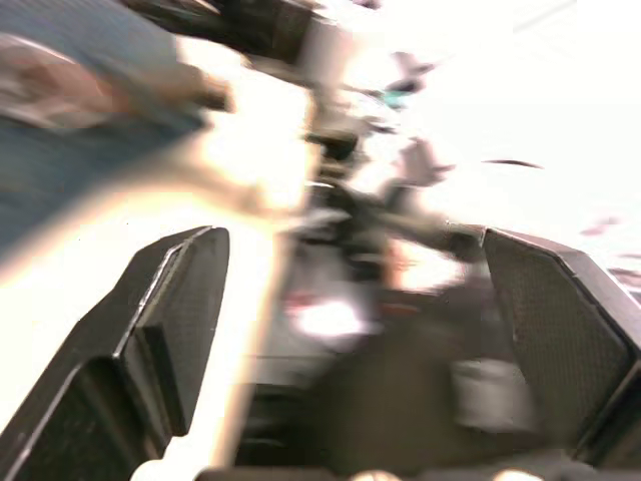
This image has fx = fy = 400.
[request] Estimate how far from the lens the spot at <179, 366> is. In cm, please. Tell me briefly.
[reply] About 6.7 cm from the camera.
[request] Estimate how far from the lens the spot at <25, 108> is. In cm, please. Tell me briefly.
[reply] About 21.0 cm from the camera.
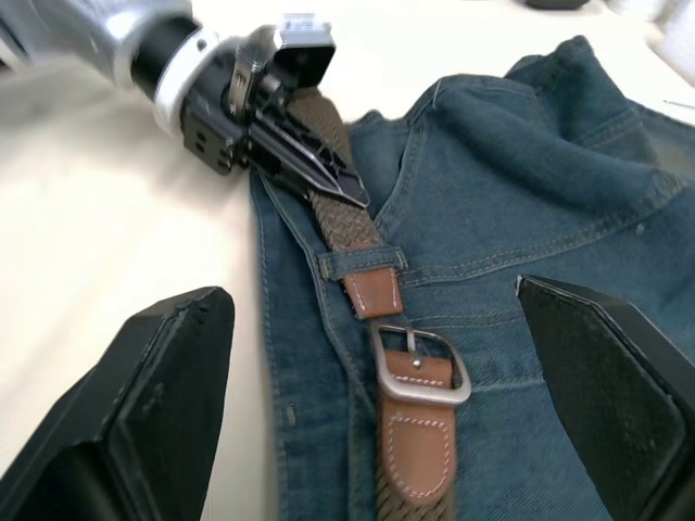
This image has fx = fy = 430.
[request] Estimate how far from the lens the spot at <484, 257> is. In cm, please. Tell me briefly.
[reply] About 25.2 cm from the camera.
[request] Estimate how far from the lens the spot at <324, 51> is. In cm, please. Tell me briefly.
[reply] About 24.7 cm from the camera.
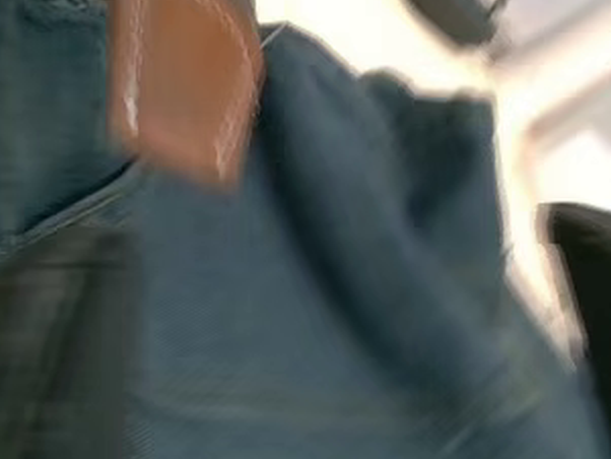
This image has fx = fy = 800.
[request] Estimate how far from the lens the spot at <275, 267> is. In cm, please. Tell me briefly.
[reply] About 28.1 cm from the camera.
[request] Estimate how far from the lens the spot at <595, 285> is. In cm, please. Tell me briefly.
[reply] About 9.3 cm from the camera.
